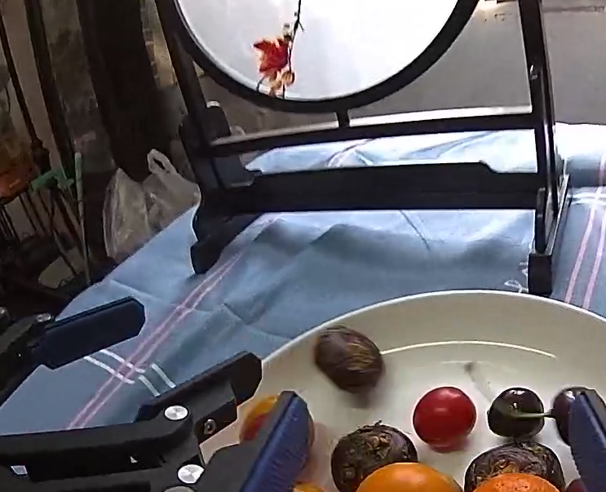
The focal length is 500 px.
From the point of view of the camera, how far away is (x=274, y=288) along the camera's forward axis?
1.377 ft

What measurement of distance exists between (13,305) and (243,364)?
9.980ft

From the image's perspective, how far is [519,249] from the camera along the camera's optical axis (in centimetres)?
36.9

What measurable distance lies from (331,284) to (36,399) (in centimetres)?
29.4

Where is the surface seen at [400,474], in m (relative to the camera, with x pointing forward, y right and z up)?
(0.168, 0.032, -0.083)

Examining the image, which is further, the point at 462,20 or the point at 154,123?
the point at 154,123

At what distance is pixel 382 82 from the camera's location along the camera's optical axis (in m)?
0.387

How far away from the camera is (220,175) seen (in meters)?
0.535

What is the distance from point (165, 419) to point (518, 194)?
325mm

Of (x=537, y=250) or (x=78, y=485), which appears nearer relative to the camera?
(x=78, y=485)

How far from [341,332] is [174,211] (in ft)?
3.557

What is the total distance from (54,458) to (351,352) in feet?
0.627

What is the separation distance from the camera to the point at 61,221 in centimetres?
219.9

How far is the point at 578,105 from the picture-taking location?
2.969ft

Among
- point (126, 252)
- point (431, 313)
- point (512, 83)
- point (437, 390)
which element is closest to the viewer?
point (437, 390)

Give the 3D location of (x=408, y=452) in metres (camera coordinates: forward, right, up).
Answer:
(0.216, 0.045, -0.096)

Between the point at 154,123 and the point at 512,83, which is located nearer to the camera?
the point at 512,83

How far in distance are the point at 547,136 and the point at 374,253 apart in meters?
0.176

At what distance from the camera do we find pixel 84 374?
411 mm

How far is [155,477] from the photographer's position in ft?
0.355

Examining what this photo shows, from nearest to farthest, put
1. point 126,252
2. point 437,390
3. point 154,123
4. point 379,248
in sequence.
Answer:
1. point 437,390
2. point 379,248
3. point 126,252
4. point 154,123

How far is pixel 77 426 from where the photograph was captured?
1.160 ft

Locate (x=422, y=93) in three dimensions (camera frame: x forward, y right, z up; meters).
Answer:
(1.114, 0.266, 0.359)
